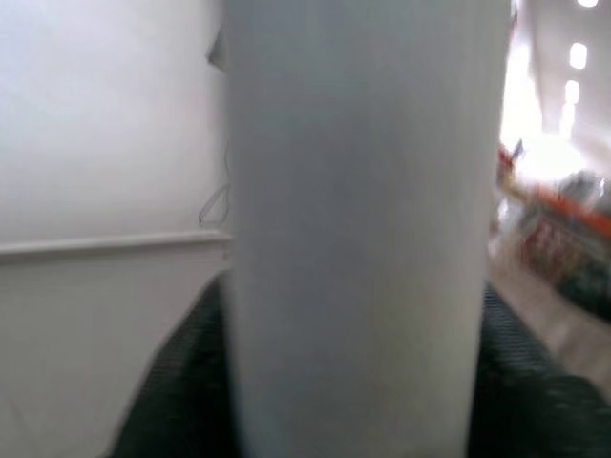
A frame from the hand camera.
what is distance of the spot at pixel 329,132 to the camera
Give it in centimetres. 5.2 cm
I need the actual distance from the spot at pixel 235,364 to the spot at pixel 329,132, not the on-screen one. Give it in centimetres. 3.7 cm
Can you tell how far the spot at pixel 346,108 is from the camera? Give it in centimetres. 5.0 cm
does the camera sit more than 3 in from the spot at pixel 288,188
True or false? false
